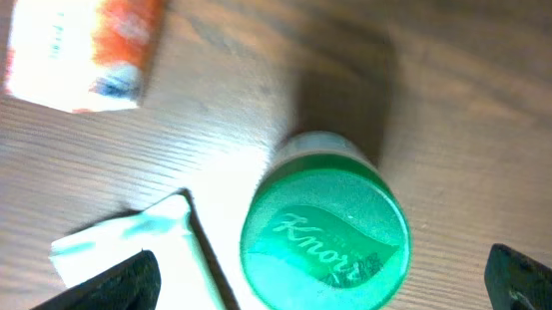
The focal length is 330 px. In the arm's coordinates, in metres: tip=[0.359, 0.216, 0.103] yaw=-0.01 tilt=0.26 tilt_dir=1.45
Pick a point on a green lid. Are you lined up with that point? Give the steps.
Green lid: at (324, 247)
Spot straight below the gripper: (314, 239)
Error right in the picture ≈ 0.004 m
Error up in the picture ≈ -0.004 m
Picture right, in the arm's axes = (cos(yaw), sin(yaw)) = (cos(-0.01), sin(-0.01)) = (1.000, -0.010)
Picture up, in the arm's axes = (-sin(yaw), cos(yaw)) = (0.010, 1.000)
Move = error right × picture right + error up × picture up = 0.004 × (1.000, -0.010) + (-0.004) × (0.010, 1.000) = (0.004, -0.004) m
Target = tip + move = (0.359, 0.216) + (0.004, -0.004) = (0.363, 0.212) m
Length of the move = √(0.004² + (-0.004)²) = 0.006 m
Lined up (within 0.02 m)? 0.006 < 0.02, so yes
